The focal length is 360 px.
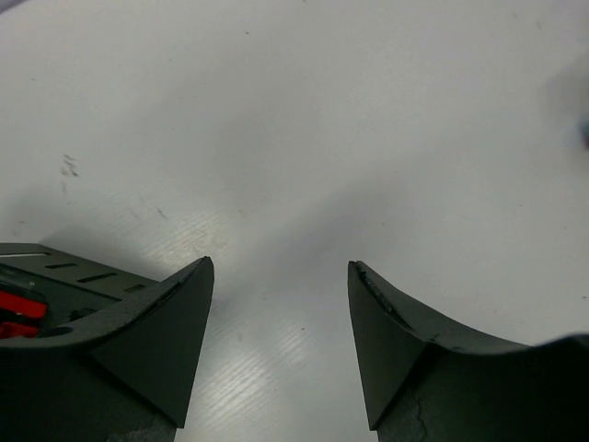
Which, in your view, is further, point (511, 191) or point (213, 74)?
point (511, 191)

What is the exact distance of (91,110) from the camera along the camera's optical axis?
14.95 inches

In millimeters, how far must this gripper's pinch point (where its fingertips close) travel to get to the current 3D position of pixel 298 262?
256

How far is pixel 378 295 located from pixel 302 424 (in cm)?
35.2

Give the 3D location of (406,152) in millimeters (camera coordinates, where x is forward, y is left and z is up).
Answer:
(429, -135, 85)

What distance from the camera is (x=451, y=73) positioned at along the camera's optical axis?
1.454 ft

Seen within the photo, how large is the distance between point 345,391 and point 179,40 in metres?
0.43

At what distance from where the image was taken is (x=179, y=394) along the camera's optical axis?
11.2 centimetres

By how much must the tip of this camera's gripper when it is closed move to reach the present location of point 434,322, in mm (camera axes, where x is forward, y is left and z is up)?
(-66, -39, -6)

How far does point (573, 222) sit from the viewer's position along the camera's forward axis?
18.00 inches

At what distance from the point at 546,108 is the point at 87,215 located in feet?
1.86

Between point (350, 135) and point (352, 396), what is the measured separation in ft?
0.97

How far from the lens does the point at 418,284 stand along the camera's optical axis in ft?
1.39

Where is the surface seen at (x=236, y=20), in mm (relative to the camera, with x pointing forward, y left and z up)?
(408, 64, 231)

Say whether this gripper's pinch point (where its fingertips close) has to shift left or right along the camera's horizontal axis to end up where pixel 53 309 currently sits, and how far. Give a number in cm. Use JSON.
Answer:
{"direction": "left", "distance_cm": 15.9}

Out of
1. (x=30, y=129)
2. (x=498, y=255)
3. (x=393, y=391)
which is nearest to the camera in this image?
(x=393, y=391)

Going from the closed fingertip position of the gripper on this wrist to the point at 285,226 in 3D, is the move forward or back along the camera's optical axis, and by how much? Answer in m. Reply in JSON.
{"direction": "forward", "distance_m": 0.254}

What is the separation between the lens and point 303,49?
0.42 meters

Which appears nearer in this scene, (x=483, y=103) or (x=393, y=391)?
(x=393, y=391)

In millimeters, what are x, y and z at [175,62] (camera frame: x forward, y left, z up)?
(395, 130, 178)

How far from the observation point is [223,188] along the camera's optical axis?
39.6 centimetres

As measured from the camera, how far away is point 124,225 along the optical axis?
37.9cm

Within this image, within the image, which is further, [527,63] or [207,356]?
[527,63]

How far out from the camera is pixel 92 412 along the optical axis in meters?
0.07

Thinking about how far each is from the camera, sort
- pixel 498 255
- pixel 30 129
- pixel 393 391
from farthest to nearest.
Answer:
pixel 498 255, pixel 30 129, pixel 393 391

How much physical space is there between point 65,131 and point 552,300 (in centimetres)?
60.1

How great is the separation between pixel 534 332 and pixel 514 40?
0.37 meters
